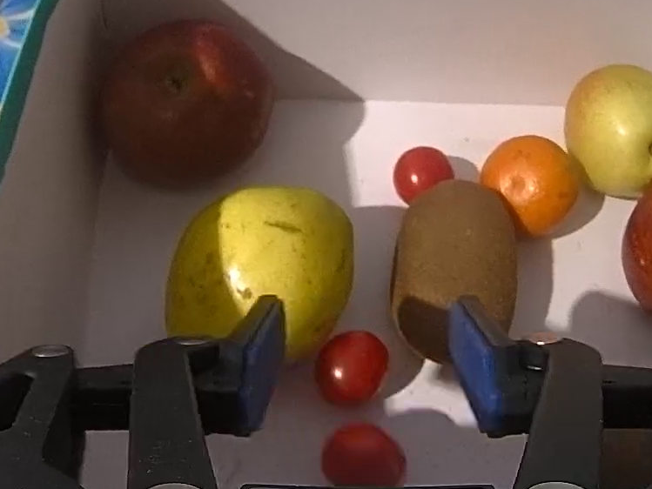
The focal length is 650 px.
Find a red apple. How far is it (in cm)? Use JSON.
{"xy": [185, 91], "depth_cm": 22.8}
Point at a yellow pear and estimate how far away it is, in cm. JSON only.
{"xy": [263, 240], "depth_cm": 19.2}
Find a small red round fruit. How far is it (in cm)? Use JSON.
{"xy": [350, 366], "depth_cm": 20.8}
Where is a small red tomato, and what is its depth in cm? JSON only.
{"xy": [359, 452], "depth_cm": 18.9}
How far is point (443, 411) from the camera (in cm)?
22.3
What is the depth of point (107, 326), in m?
0.222
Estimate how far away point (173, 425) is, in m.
0.075
